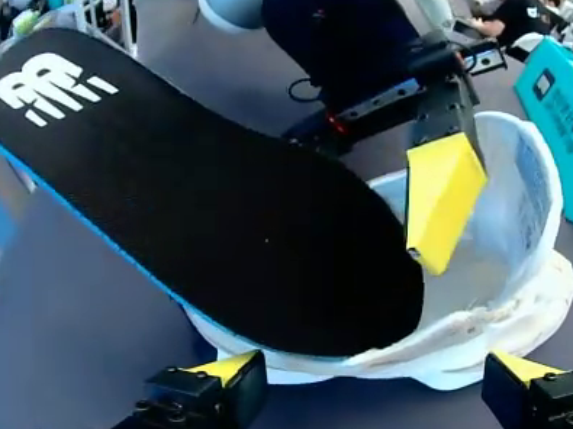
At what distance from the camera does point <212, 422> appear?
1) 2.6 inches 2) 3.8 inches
1
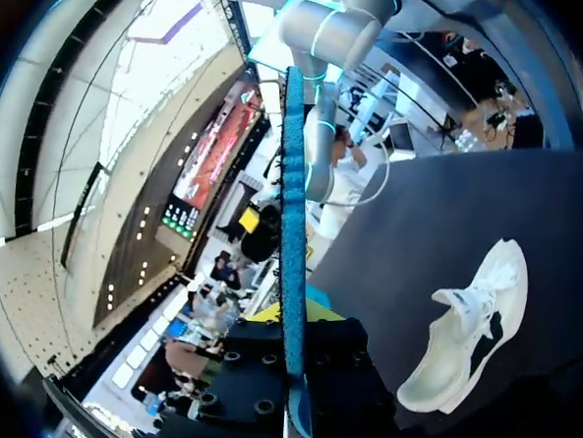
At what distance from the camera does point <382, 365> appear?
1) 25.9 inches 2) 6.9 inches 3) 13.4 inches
3
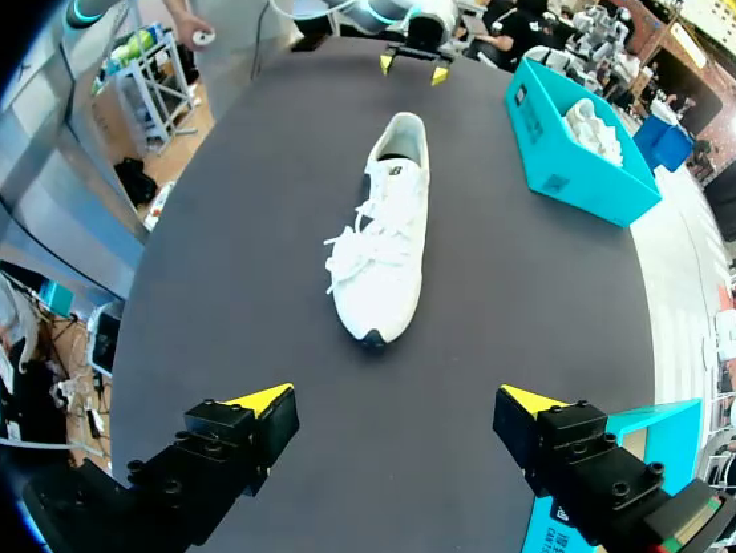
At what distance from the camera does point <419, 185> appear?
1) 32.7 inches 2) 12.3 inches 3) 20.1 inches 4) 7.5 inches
2
